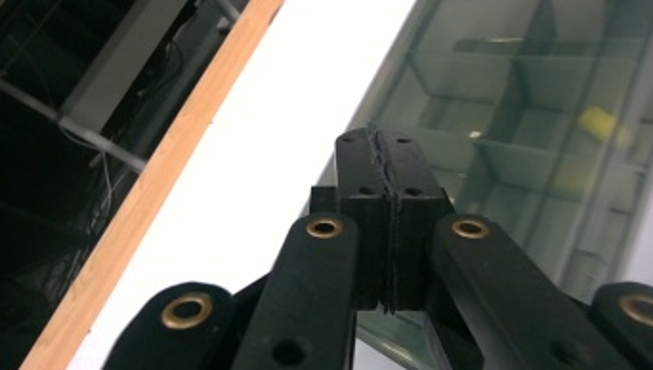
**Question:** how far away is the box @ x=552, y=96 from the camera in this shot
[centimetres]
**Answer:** 20.3 centimetres

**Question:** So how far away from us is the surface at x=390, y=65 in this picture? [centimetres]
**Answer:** 23.3 centimetres

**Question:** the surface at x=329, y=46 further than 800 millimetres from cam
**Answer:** no

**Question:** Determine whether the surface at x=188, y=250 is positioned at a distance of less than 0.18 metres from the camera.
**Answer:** no

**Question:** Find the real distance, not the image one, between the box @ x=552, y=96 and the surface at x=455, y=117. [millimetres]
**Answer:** 53 millimetres

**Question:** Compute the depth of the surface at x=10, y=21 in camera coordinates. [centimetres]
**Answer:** 84.1 centimetres

